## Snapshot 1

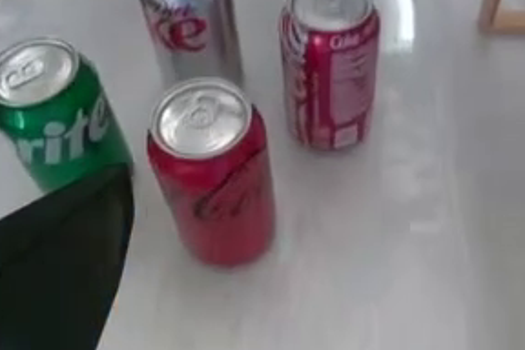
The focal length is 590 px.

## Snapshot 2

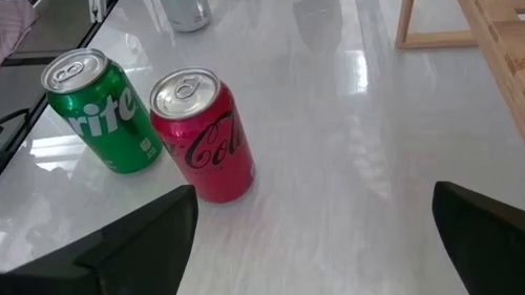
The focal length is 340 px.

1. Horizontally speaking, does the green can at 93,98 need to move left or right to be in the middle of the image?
right
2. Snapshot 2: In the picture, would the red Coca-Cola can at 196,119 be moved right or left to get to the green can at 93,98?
left
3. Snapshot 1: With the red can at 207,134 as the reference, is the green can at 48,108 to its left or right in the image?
left
